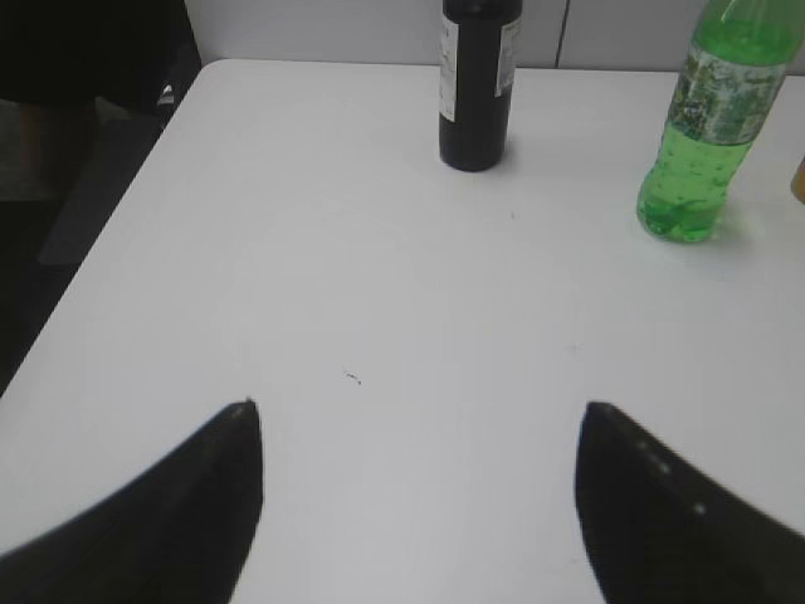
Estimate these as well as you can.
Across and up/down, how far is the wine bottle at 478,83 from where the TCP is pointing in cm? Answer in JSON. Positive means left and up. Answer: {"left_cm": -5.0, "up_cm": 5.1}
In this wrist-cam shot, should you move up or down to point straight at the sprite at 697,139? Answer in JSON. Answer: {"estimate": "up"}
How far should you strafe to line up with the sprite at 697,139 in cm? Answer in JSON. Positive means left. Answer: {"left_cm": -18.3}
